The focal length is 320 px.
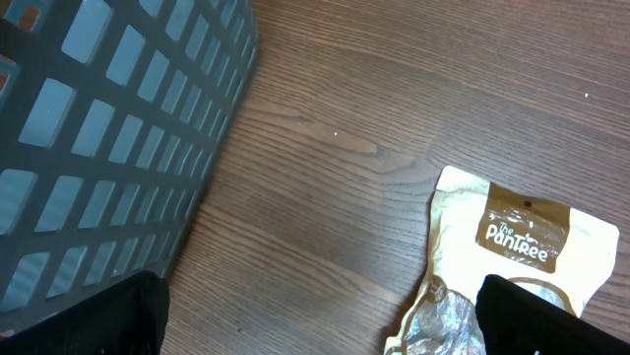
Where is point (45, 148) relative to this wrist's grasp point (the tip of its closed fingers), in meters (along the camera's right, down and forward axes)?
(-0.107, -0.045, 0.031)

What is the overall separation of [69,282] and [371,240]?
0.759ft

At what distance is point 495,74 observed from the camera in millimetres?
314

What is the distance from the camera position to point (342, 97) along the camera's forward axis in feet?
1.079

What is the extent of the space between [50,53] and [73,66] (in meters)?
0.010

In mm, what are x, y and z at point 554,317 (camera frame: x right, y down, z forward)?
(51, 30, 67)

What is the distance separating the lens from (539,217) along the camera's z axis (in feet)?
0.905

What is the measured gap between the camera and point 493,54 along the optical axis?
1.039 feet

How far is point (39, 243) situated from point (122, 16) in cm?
10.6

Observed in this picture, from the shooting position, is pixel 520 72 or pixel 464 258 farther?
pixel 520 72

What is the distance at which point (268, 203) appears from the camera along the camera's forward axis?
32.3 centimetres

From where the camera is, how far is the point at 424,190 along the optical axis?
12.10 inches

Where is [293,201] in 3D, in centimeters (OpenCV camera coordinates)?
(-2.2, 2.4, 32.1)

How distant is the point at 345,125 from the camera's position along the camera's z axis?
32.5 cm

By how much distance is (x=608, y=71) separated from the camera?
30.2 centimetres

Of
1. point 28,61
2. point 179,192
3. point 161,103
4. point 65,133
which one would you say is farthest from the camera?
point 179,192

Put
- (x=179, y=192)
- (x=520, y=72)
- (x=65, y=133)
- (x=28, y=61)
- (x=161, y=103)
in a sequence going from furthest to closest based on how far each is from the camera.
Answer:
(x=520, y=72) → (x=179, y=192) → (x=161, y=103) → (x=65, y=133) → (x=28, y=61)

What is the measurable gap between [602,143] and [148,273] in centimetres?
38.0

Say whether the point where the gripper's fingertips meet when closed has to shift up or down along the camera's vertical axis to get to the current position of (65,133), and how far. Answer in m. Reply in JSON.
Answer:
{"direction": "up", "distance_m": 0.052}

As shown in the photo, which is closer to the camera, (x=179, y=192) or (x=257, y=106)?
(x=179, y=192)

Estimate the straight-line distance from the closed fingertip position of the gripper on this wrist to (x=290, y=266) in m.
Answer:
0.226

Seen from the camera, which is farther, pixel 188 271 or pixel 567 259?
pixel 188 271

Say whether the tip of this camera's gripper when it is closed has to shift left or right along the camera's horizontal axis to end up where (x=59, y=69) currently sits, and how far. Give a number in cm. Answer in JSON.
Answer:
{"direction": "left", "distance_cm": 9.7}

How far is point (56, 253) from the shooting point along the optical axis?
0.150m

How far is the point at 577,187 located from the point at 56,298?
398 millimetres

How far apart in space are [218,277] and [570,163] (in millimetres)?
355

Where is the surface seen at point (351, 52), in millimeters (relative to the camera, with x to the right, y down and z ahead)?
(38, -131, 334)
